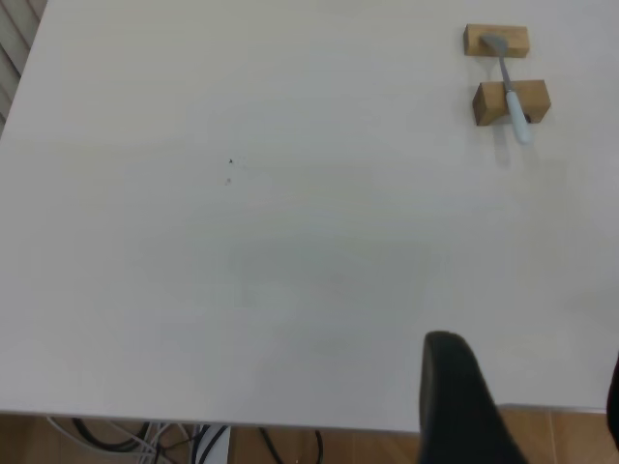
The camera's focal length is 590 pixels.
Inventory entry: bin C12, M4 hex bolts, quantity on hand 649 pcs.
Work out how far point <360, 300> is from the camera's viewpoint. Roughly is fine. Roughly 50 cm.
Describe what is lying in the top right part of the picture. It is a small spoon-like utensil with a pale handle, resting across two wooden blocks.
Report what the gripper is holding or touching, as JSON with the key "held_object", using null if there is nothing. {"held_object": null}
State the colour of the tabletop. The tabletop is white.
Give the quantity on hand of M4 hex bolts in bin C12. There are 649 pcs of M4 hex bolts on hand in bin C12.
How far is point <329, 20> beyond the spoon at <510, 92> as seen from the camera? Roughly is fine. Roughly 10 cm.
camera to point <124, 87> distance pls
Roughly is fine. Roughly 60 cm.
